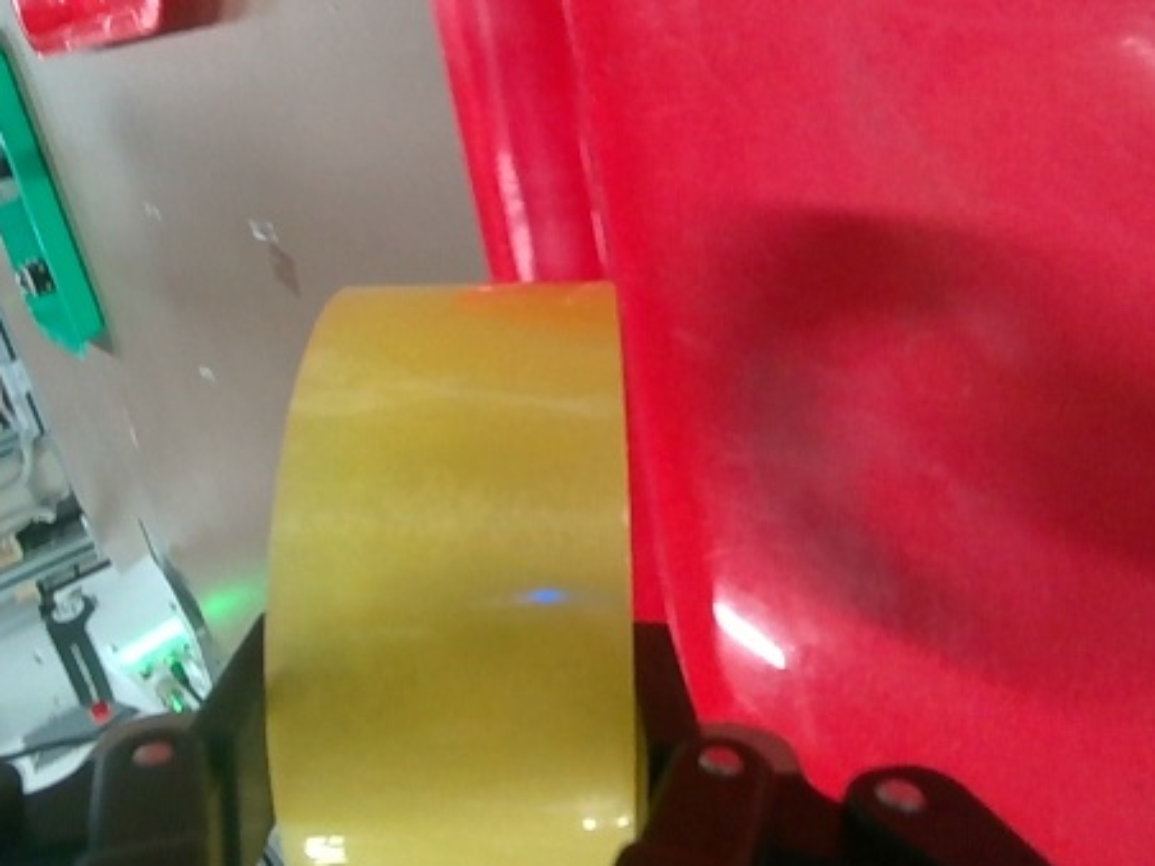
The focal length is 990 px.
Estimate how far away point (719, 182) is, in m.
0.256
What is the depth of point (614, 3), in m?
0.263
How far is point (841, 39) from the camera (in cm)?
21.2
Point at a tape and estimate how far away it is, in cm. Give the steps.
Location: (453, 565)
Endpoints: (269, 602), (629, 602)
Size in the image = 629 - 269 = 360 px
True size ~ 4.7 cm
Depth = focal length * true size / size in the image = 990 * 4.7 / 360 = 12.9 cm
